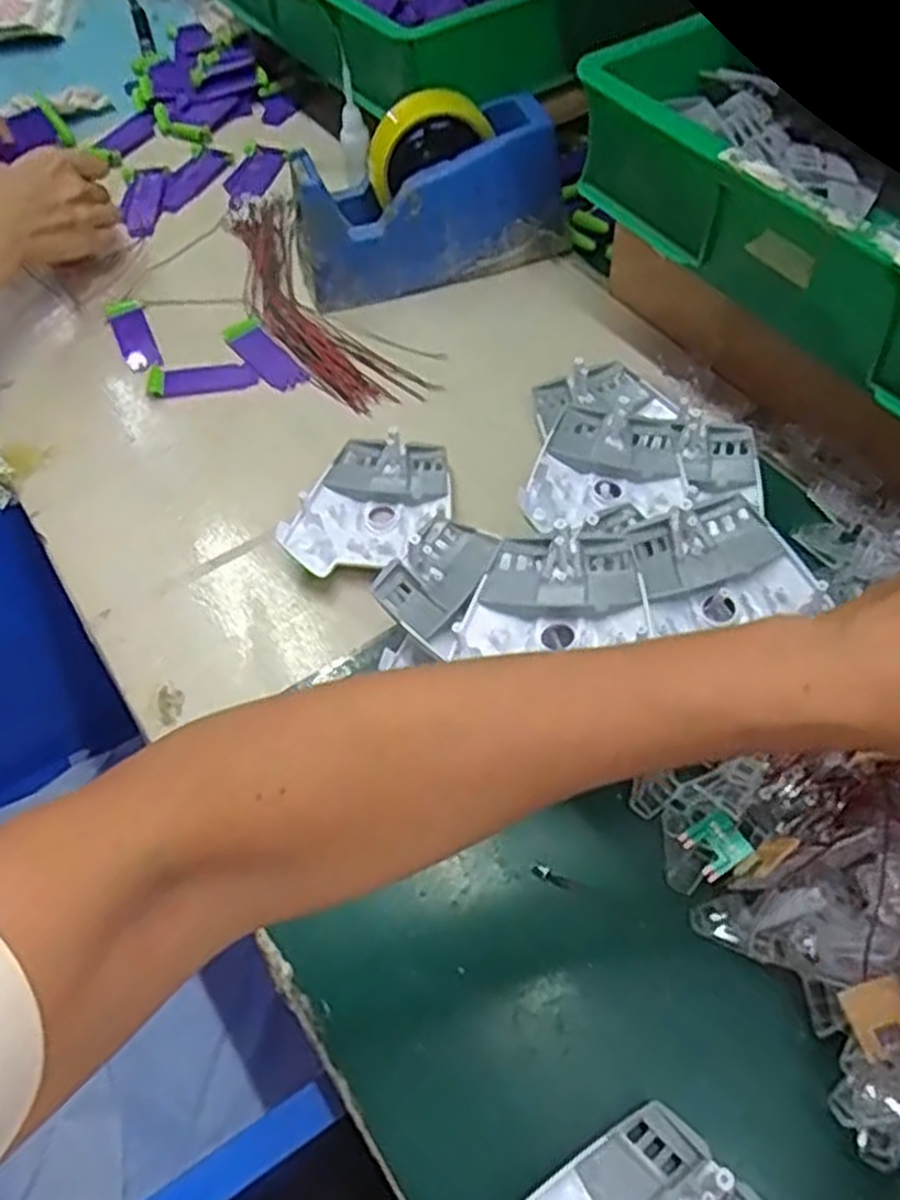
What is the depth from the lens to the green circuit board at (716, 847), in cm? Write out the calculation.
Edge pixels: (699, 819), (733, 870)
Actual size parallel to the image plane ≈ 2.9 cm
Size in the image = √((733 − 699)² + (870 − 819)²) = 61 px
Focal length ≈ 850 px
Depth = focal length × actual size / size in the image = 850 × 2.9 / 61 = 40.4 cm
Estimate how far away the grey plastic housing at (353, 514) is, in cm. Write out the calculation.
Edge pixels: (292, 559), (444, 447)
Actual size parallel to the image plane ≈ 11.6 cm
Size in the image = √((444 − 292)² + (559 − 447)²) = 189 px
Depth = focal length × actual size / size in the image = 850 × 11.6 / 189 = 52.2 cm
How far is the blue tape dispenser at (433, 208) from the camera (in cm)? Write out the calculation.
Edge pixels: (297, 239), (560, 170)
Actual size parallel to the image plane ≈ 20.2 cm
Size in the image = √((560 − 297)² + (239 − 170)²) = 272 px
Depth = focal length × actual size / size in the image = 850 × 20.2 / 272 = 63.1 cm
